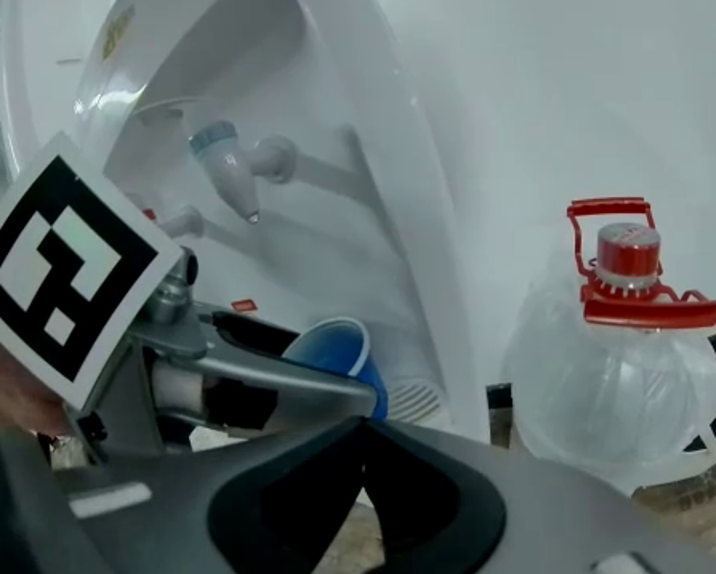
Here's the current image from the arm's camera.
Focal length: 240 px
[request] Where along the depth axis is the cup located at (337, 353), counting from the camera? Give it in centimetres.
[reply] 18.3
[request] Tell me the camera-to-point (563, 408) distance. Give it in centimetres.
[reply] 21.0
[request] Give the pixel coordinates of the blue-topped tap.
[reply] (225, 161)
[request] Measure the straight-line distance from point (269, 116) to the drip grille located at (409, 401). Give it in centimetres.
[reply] 23.2
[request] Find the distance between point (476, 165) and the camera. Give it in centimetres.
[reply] 30.9
